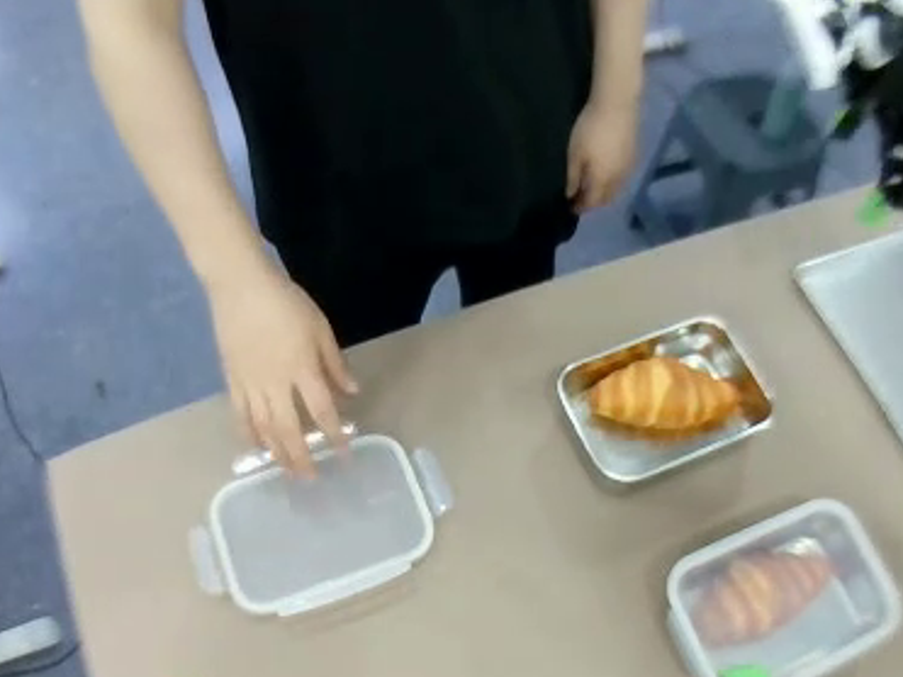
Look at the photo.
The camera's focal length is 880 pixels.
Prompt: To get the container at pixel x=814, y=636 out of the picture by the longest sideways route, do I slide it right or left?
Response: Left

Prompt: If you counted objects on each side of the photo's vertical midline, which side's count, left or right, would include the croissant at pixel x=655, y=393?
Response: Right

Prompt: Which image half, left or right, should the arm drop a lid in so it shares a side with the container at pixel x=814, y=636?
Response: Right

